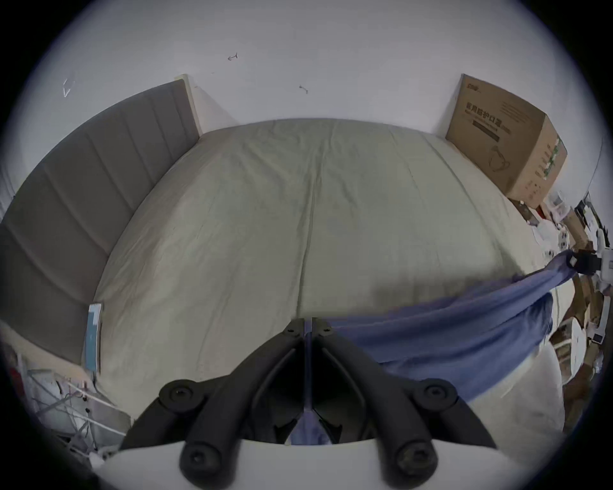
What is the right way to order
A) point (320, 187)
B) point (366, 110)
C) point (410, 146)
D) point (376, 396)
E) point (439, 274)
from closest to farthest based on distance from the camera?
point (376, 396)
point (439, 274)
point (320, 187)
point (410, 146)
point (366, 110)

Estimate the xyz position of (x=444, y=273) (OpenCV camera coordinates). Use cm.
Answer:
(25.1, 5.0, 26.8)

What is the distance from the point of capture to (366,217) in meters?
0.35

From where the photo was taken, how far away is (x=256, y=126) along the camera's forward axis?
2.402 feet

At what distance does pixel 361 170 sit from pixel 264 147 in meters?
0.34

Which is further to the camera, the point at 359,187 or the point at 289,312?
the point at 359,187

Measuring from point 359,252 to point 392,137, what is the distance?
665 millimetres

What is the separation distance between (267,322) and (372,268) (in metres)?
0.18

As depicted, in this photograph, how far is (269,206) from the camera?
368 mm

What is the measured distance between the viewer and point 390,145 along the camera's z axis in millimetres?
587

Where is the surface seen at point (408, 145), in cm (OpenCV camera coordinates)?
(43.2, -42.8, 61.5)

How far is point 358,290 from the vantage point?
258mm

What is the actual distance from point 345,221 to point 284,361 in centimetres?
29.8

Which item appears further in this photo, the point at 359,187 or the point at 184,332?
the point at 359,187

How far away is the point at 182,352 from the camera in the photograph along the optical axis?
19.5cm

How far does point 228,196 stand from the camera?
395mm

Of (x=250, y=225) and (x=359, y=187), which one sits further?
(x=359, y=187)

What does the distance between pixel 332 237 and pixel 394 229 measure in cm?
12.9

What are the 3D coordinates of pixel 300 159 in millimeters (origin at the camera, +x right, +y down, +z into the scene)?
(-17, -252, 491)

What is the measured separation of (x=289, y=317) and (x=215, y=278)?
137 mm

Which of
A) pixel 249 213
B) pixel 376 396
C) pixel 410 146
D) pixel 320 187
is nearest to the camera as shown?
pixel 376 396

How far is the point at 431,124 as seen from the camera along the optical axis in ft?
2.54

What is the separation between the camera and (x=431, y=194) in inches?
15.93
